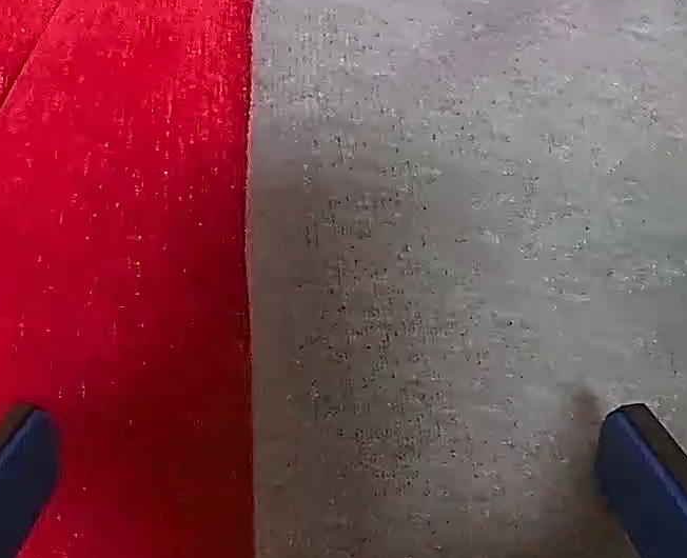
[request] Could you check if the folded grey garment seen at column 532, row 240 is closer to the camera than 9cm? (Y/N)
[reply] N.
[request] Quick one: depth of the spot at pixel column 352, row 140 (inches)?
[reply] Estimated at 6in.
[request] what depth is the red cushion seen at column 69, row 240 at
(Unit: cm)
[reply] About 21cm.
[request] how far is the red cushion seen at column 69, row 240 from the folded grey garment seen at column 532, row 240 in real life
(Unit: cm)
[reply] ~15cm
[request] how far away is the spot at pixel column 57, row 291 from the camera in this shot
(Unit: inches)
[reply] Maybe 8in.
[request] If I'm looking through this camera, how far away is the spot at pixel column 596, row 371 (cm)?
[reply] Roughly 13cm from the viewpoint.
